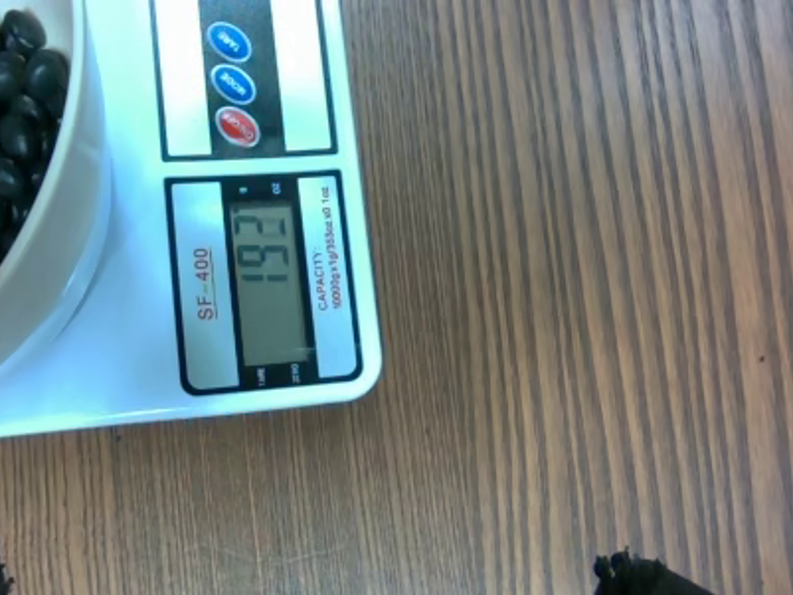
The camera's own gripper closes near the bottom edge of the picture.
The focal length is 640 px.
Question: How far forward, along the gripper's axis, is the kitchen scale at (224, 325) from the tips of the jaws? Answer in a sentence.
Answer: It's 11.2 cm.

Question: Where is the kitchen scale left-right relative to the gripper fingers, and how far? Tell me briefly.
Answer: 2.9 cm to the left, more or less.

